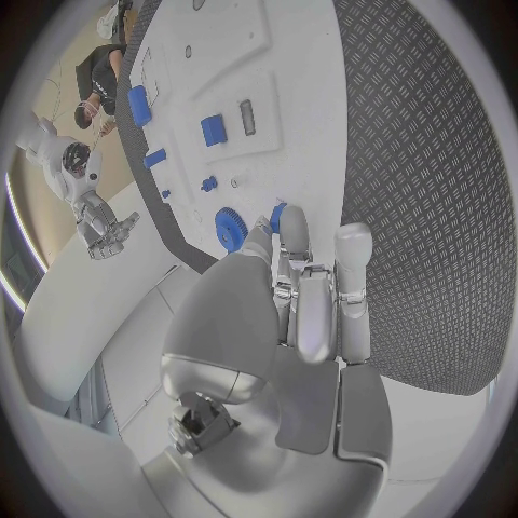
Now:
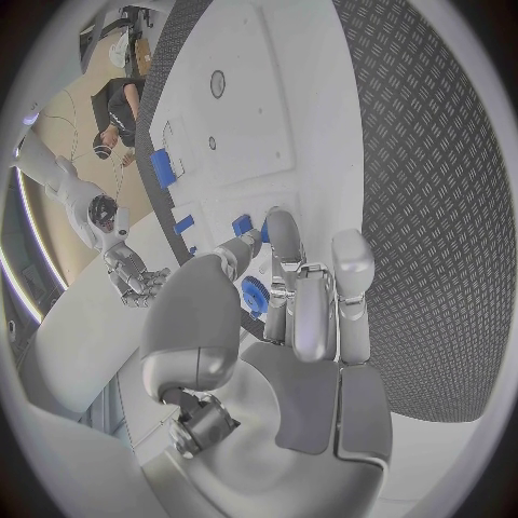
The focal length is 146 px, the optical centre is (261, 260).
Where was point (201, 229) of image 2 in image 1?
[173, 164]
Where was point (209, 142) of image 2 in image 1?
[186, 53]
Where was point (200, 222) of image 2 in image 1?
[172, 156]
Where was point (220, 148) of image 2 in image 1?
[196, 54]
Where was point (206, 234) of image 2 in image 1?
[179, 169]
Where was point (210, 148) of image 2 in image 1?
[186, 57]
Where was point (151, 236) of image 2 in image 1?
[131, 208]
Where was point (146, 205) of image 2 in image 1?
[126, 175]
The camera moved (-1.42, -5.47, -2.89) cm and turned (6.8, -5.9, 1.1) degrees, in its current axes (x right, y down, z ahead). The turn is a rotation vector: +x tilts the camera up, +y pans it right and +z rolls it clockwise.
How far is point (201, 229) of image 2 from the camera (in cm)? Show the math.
Match in image 1: (173, 164)
Lens distortion: too large to triangulate
Estimated depth: about 24.1 cm
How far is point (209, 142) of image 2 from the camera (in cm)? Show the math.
Match in image 1: (186, 53)
Lens distortion: too large to triangulate
Estimated depth: about 13.7 cm
